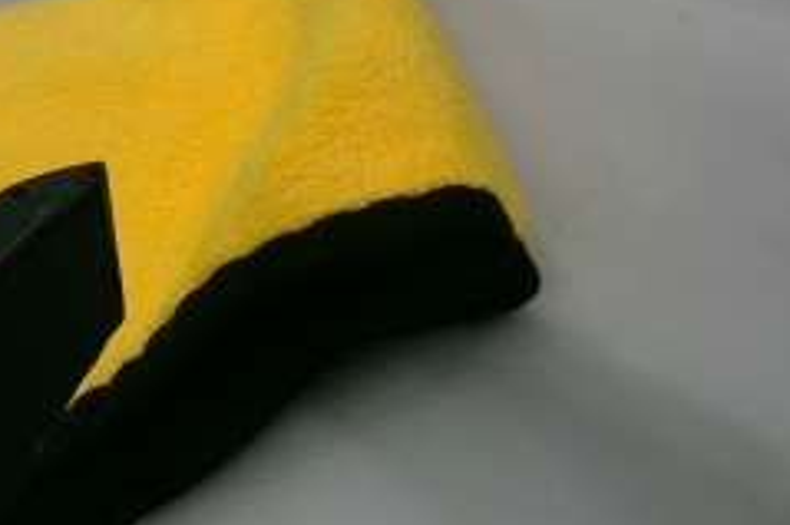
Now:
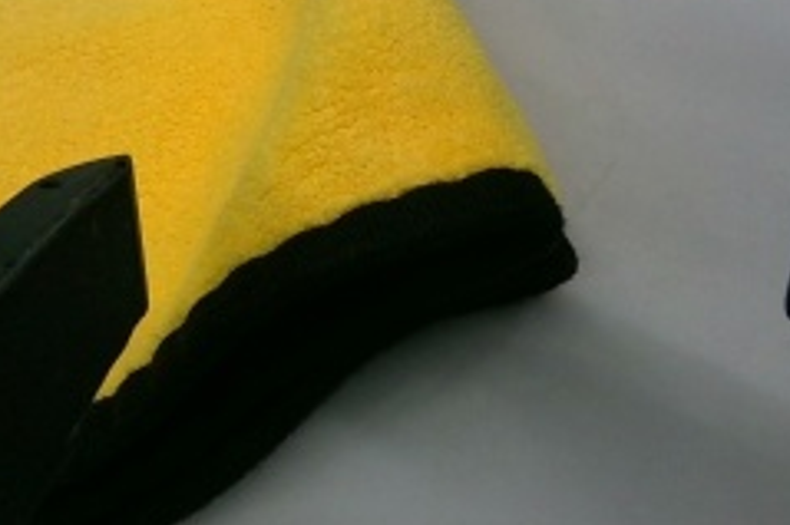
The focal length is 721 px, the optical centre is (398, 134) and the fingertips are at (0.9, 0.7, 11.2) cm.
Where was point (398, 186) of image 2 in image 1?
[364, 198]
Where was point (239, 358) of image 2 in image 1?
[222, 354]
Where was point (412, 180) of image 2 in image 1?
[377, 193]
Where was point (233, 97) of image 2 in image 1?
[237, 124]
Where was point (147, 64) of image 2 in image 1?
[163, 93]
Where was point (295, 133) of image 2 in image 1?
[279, 151]
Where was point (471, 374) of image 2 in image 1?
[440, 384]
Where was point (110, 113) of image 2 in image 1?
[127, 136]
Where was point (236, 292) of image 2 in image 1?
[217, 288]
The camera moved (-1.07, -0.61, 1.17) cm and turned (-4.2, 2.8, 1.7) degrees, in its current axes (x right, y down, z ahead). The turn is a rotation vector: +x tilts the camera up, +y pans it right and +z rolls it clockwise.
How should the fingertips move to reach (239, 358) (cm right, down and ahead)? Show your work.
Same point in image 1: (222, 354)
Lens distortion: small
With the camera's turn undone = (222, 354) rotated by (4.2, -2.8, -1.7) degrees = (194, 305)
Shift in y = 305 - 358 = -53 px
Pixels from centre = 305 - 134 = 171 px
Depth = (focal length * move down - pixels from centre * move ahead) / shift = (721 * (-0.61) - 171 * 1.17) / (-53) = (-439.81 - 200.07) / (-53) = -639.88 / (-53) = 12.1 cm
Right of the camera = (x - centre x) * depth / focal length = (239 - 398) * 12.1 / 721 = -2.7 cm
Down from the camera = (y - centre y) * depth / focal length = (358 - 134) * 12.1 / 721 = 3.8 cm
From the fingertips = (right, down, depth) - fingertips = (-2.7, 3.8, 12.1) - (0.9, 0.7, 11.2) = (-3.6, 3.1, 0.9) cm
Between the fingers? no
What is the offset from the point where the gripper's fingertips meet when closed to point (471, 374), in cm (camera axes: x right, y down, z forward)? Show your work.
Same point in image 1: (440, 384)
Lens distortion: small
With the camera's turn undone = (440, 384) rotated by (4.2, -2.8, -1.7) degrees = (411, 325)
Shift in x = 411 - 471 = -60 px
Pixels from centre = 411 - 398 = 13 px
Depth = (focal length * move right - pixels from centre * move ahead) / shift = (721 * (-1.07) - 13 * 1.17) / (-60) = (-771.47 - 15.21) / (-60) = -786.68 / (-60) = 13.1 cm
Right of the camera = (x - centre x) * depth / focal length = (471 - 398) * 13.1 / 721 = 1.3 cm
Down from the camera = (y - centre y) * depth / focal length = (374 - 134) * 13.1 / 721 = 4.4 cm
From the fingertips = (right, down, depth) - fingertips = (1.3, 4.4, 13.1) - (0.9, 0.7, 11.2) = (0.4, 3.7, 1.9) cm
Between the fingers? no
